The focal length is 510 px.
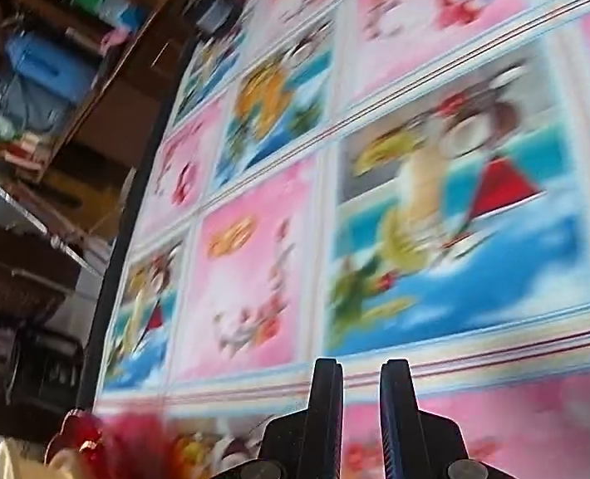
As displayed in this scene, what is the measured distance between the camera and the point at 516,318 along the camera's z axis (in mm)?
160

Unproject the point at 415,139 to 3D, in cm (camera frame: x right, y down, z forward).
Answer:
(5.6, -4.8, 23.6)

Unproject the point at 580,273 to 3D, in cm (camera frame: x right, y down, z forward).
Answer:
(9.2, 1.1, 14.7)

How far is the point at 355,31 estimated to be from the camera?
0.328 metres

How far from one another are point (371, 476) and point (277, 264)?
135mm

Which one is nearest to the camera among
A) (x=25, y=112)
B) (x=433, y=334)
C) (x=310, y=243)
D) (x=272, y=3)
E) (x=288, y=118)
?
(x=433, y=334)

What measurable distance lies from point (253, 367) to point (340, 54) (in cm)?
21.0

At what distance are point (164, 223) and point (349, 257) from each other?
0.838 feet

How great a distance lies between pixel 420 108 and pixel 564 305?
0.131 meters

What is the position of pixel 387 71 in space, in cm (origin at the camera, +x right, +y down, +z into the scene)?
(5.1, -9.6, 27.8)

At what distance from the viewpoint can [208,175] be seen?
16.28 inches

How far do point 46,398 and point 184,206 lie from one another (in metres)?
0.927

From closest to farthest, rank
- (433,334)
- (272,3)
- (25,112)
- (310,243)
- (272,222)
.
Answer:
1. (433,334)
2. (310,243)
3. (272,222)
4. (272,3)
5. (25,112)

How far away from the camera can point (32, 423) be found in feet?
3.904

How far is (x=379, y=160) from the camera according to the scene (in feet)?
0.825

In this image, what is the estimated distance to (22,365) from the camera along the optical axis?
1.054 metres

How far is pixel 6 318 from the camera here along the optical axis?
150.77 inches

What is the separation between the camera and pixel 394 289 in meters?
0.210

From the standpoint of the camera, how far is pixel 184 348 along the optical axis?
332mm

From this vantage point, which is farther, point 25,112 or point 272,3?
point 25,112

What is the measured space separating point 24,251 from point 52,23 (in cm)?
241.4

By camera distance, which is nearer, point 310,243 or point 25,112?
point 310,243

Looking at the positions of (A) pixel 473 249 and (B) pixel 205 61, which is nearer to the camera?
(A) pixel 473 249
